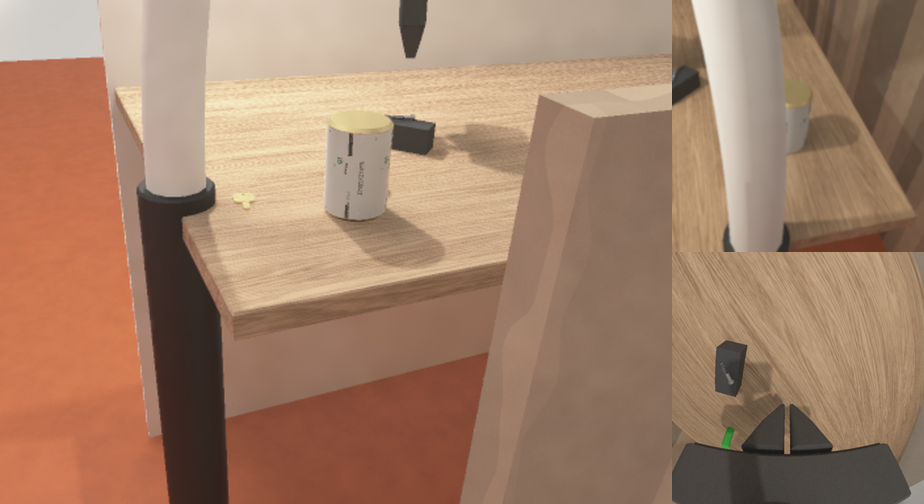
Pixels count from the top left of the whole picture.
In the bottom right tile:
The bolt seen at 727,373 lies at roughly 6.8in from the camera.
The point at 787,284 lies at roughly 6.3in from the camera.
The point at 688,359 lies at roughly 7.8in from the camera.
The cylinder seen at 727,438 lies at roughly 10.6in from the camera.
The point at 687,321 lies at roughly 6.4in from the camera.
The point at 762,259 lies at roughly 5.3in from the camera.
